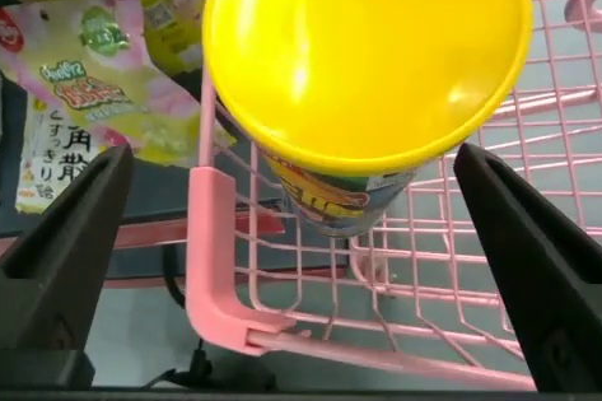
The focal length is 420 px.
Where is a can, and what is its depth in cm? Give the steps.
Position in the image: (364, 57)
Opposite edges: (217, 89), (511, 89)
Size in the image = 511 - 217 = 294 px
Real size ≈ 5.8 cm
Distance from the camera = focal length * real size / size in the image = 420 * 5.8 / 294 = 8.3 cm
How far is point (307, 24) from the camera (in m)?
0.086
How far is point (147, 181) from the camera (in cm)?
47.0
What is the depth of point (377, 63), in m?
0.083
